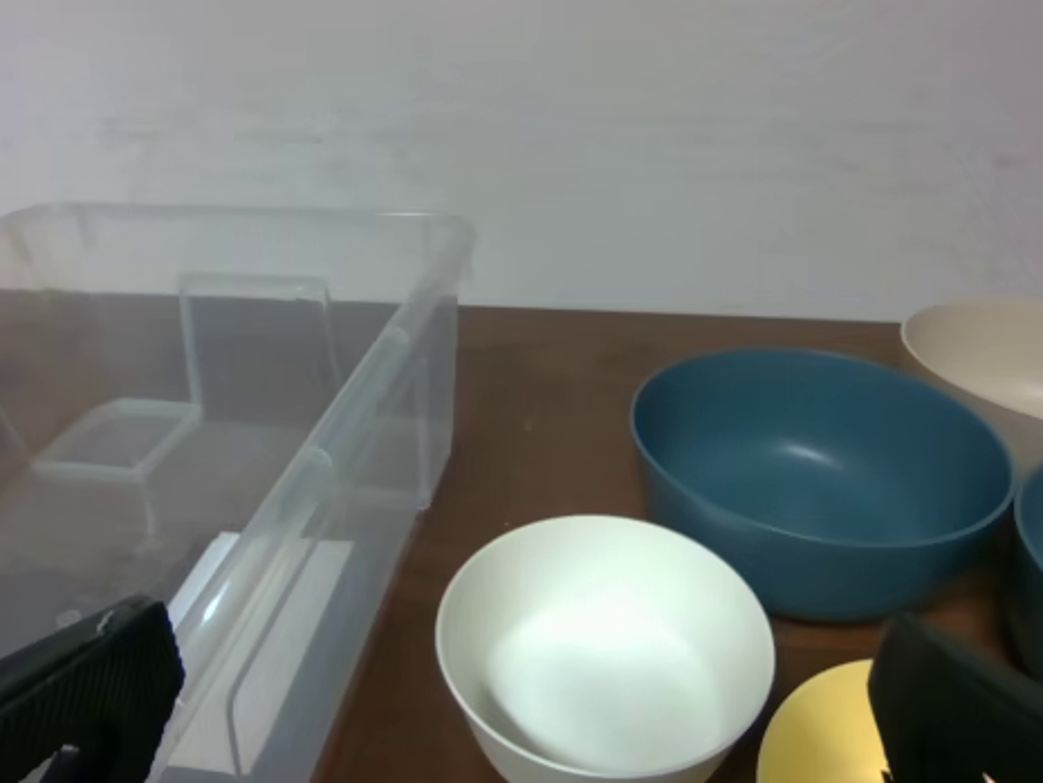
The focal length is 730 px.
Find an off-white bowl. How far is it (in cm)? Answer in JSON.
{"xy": [602, 627], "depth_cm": 31.1}
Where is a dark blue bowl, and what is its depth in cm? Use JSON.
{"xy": [826, 470], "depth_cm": 40.1}
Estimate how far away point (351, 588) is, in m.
0.28
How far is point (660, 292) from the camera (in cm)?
58.8
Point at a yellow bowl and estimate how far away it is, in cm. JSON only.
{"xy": [822, 750], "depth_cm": 24.2}
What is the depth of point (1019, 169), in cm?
50.7
